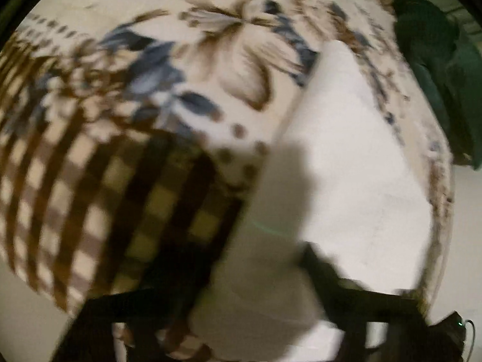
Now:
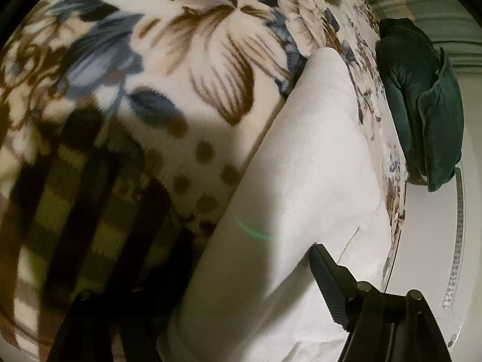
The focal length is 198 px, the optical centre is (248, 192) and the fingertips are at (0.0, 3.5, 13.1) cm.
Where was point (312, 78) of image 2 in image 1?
[323, 68]
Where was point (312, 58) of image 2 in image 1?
[321, 51]
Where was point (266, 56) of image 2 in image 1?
[279, 57]
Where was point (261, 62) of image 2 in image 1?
[275, 62]
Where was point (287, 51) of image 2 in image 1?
[297, 49]
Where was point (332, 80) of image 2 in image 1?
[339, 67]
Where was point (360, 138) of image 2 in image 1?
[373, 112]
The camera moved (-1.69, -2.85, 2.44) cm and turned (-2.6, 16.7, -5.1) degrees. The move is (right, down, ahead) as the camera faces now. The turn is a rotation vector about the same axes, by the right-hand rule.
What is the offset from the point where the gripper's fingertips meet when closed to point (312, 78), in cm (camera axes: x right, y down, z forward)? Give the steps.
Same point in image 1: (323, 68)
Lens distortion: too large to triangulate
Depth ≈ 12.4 cm
Right of the camera ≈ 4.8 cm
Down from the camera ≈ -8.4 cm
Offset = (right, down, depth) − fingertips = (4.8, -8.4, 12.4) − (0.0, 3.5, 13.1) = (4.8, -11.9, -0.7) cm
Between the fingers? no
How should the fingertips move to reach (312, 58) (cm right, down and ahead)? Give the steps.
Same point in image 1: (321, 51)
Lens distortion: too large to triangulate
Depth ≈ 13.5 cm
Right of the camera ≈ 5.5 cm
Down from the camera ≈ -11.4 cm
Offset = (right, down, depth) − fingertips = (5.5, -11.4, 13.5) − (0.0, 3.5, 13.1) = (5.5, -14.9, 0.4) cm
Between the fingers? no
